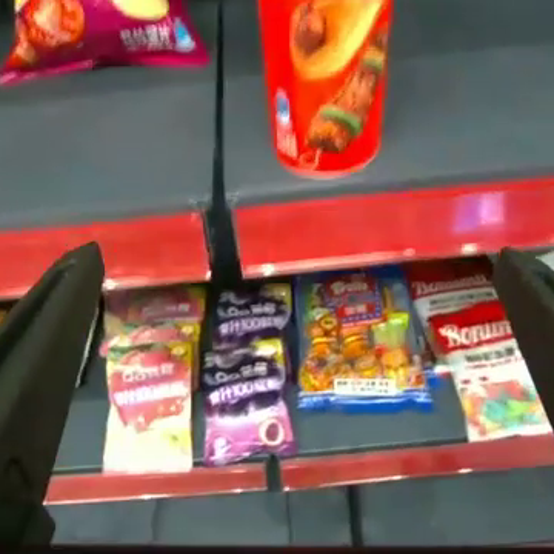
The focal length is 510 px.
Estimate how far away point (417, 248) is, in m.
0.283
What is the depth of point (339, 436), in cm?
60.8
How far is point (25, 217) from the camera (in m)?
0.288
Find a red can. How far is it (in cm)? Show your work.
Pixel: (322, 77)
Edges: (268, 88), (383, 88)
Span in pixels = 383 − 268 = 115 px
Physical span ≈ 5.9 cm
Depth = focal length × physical span ÷ span in pixels = 510 × 5.9 ÷ 115 = 26.2 cm
